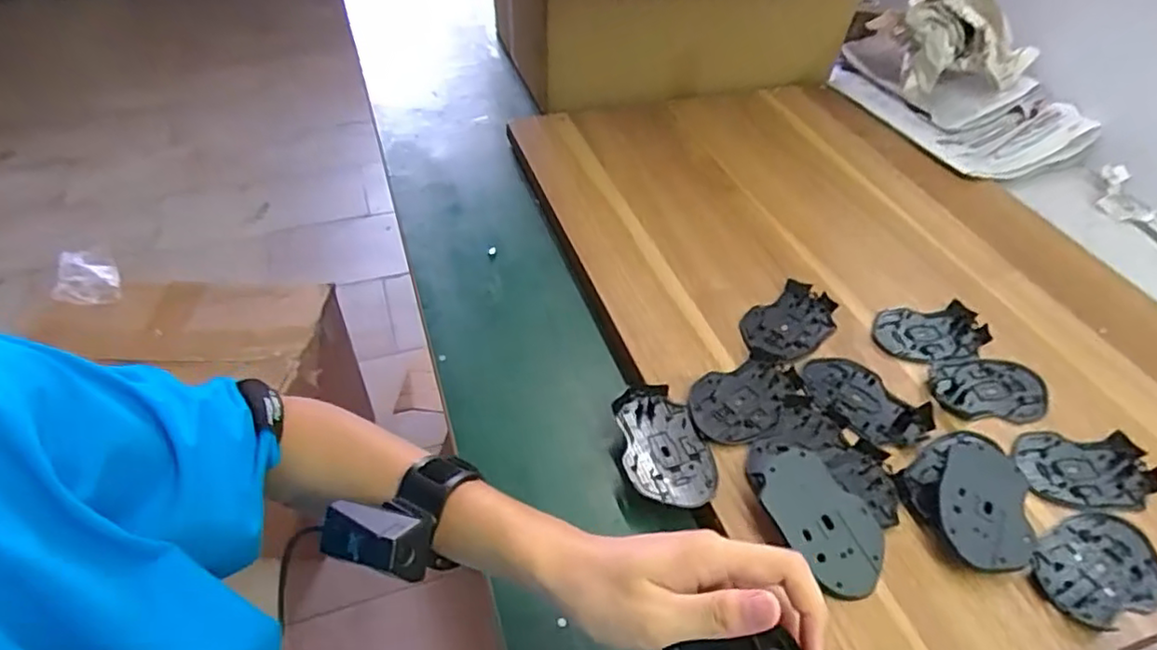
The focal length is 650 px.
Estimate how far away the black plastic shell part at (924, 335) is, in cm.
66.1
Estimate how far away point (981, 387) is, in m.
0.611
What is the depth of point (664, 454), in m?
0.545
